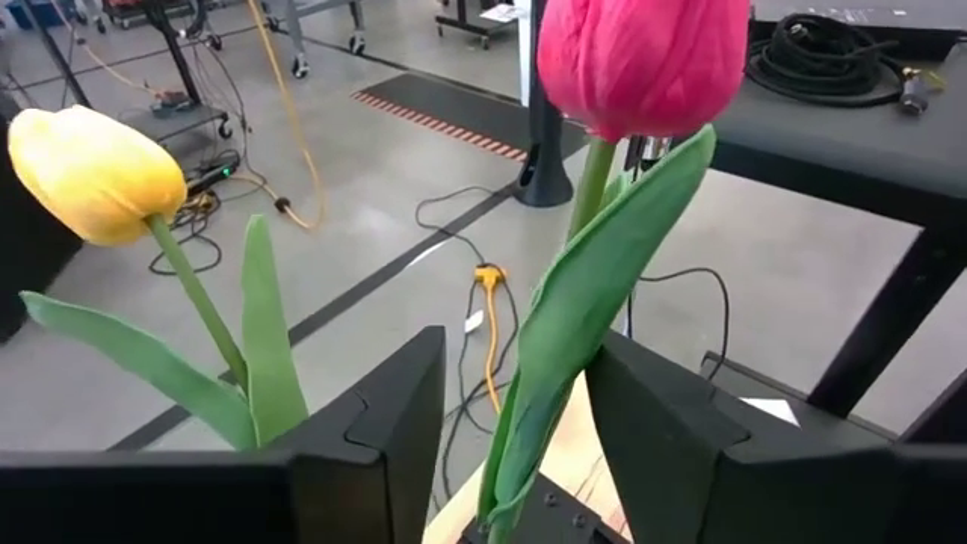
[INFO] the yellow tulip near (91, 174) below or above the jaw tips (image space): above
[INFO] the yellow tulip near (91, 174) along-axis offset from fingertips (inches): 1.5
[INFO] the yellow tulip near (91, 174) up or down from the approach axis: up
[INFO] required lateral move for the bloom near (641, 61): right
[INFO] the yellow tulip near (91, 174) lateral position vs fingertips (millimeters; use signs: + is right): -117
